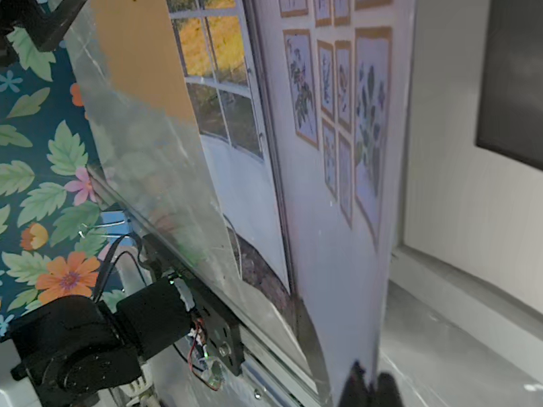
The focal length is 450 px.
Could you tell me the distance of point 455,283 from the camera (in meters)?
0.168

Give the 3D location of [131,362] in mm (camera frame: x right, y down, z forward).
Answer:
(-125, 138, 488)

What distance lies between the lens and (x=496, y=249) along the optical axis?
0.149 m

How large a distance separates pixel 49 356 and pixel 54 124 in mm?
372

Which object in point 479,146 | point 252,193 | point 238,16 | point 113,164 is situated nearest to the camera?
point 479,146

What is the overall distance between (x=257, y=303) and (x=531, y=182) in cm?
29.8

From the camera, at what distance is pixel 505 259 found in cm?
14.8

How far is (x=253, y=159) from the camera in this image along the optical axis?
0.935ft

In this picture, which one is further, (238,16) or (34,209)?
(34,209)

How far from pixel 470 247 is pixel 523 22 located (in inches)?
3.04

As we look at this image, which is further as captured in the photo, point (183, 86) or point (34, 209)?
point (34, 209)

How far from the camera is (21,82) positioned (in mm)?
683

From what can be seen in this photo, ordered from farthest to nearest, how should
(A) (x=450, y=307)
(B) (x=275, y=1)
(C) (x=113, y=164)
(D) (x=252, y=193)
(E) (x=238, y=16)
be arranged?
(C) (x=113, y=164)
(D) (x=252, y=193)
(E) (x=238, y=16)
(B) (x=275, y=1)
(A) (x=450, y=307)

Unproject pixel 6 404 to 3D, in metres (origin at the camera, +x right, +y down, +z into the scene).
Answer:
(-0.203, 0.146, 0.436)

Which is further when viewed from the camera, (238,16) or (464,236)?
(238,16)

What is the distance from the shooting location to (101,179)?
0.719 meters

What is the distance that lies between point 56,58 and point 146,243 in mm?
301

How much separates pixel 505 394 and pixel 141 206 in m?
0.471

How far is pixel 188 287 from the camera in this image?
50.4cm

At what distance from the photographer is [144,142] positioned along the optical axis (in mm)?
486

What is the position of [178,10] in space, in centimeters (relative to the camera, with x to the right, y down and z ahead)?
(-6.0, -12.3, 30.8)

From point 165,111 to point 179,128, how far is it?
2.2cm

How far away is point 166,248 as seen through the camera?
1.839 ft
